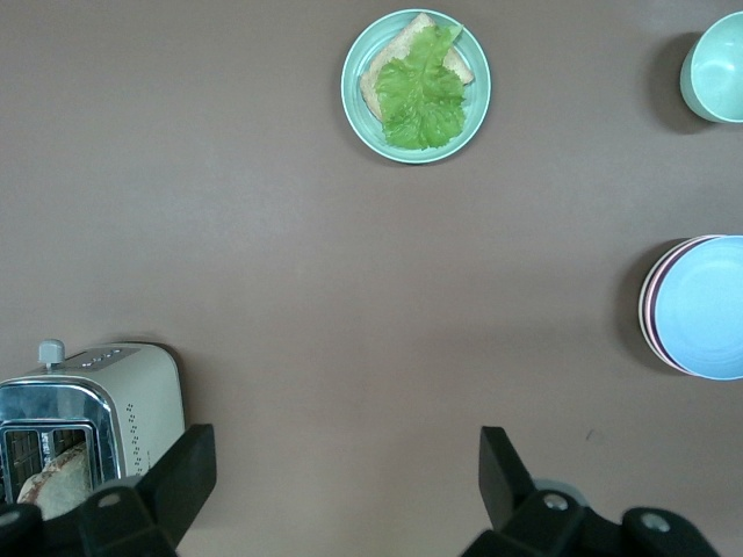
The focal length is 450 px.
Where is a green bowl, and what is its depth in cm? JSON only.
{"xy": [720, 70], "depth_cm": 60.7}
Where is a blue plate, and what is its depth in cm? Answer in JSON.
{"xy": [708, 308], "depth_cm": 63.5}
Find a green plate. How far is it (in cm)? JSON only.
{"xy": [354, 87], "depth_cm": 60.6}
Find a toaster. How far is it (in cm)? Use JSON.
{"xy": [99, 400], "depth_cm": 48.8}
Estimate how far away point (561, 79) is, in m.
0.62
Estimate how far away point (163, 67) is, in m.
0.61
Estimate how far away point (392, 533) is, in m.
0.69
